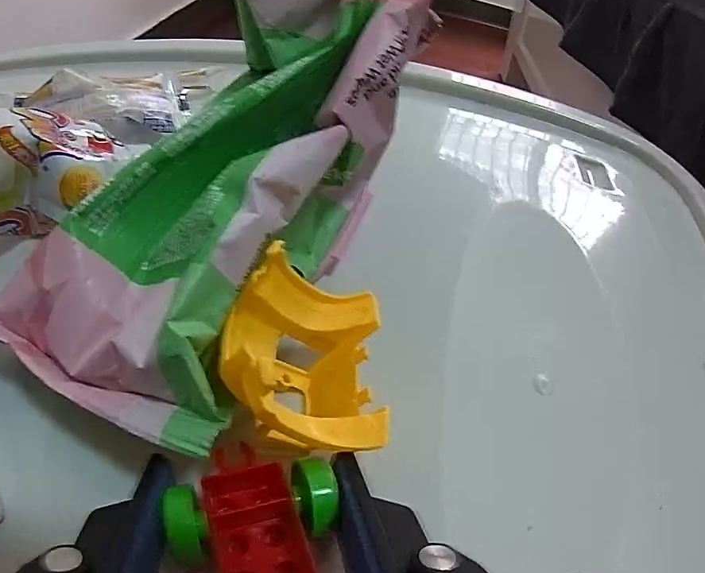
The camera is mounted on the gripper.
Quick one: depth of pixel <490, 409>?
14.2 centimeters
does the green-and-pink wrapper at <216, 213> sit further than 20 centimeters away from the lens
Nope
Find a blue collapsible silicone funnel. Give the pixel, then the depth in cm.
I don't see a blue collapsible silicone funnel.
